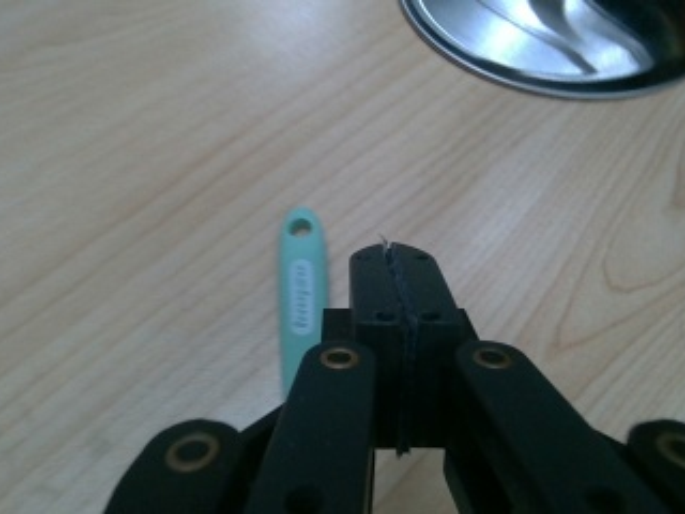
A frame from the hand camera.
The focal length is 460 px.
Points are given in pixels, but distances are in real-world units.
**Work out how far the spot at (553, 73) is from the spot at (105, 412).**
~19.7 centimetres

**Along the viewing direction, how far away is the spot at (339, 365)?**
~7.2 centimetres

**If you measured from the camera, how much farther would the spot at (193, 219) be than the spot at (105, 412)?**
~2.9 centimetres

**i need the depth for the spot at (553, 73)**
~18.3 centimetres

